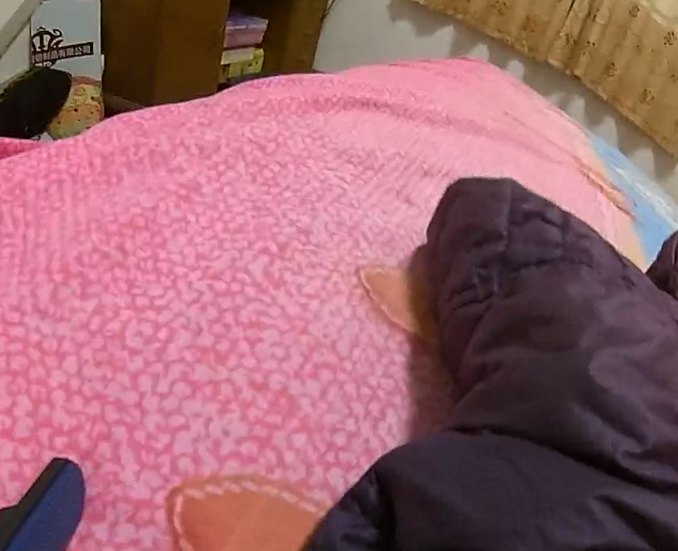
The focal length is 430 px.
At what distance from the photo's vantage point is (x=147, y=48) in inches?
46.35

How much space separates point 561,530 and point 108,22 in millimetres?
1647

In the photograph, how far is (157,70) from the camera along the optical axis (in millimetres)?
1204

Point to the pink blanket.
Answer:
(49, 322)

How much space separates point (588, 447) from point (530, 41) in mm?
2039

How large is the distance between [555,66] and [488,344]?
78.62 inches

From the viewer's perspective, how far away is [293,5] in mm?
1645

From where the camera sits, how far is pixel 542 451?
8.3 cm

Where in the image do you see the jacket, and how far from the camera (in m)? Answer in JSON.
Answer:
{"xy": [577, 394], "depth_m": 0.086}

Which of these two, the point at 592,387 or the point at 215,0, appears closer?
the point at 592,387

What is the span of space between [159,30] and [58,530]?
1.44m

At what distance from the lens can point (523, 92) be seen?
0.82 meters

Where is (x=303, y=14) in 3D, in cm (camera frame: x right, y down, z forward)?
(-9.4, -122.1, 173.9)

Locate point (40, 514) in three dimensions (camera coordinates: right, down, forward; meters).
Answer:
(-0.060, 0.048, 0.062)

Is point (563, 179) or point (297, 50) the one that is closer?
point (563, 179)

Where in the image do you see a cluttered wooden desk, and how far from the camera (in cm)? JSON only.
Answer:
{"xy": [175, 8], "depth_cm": 110.7}

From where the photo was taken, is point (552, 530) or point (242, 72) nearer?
point (552, 530)

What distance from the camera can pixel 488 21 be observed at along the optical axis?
1622 mm

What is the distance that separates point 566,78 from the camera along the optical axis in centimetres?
163.9

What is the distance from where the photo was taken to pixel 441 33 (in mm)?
1797
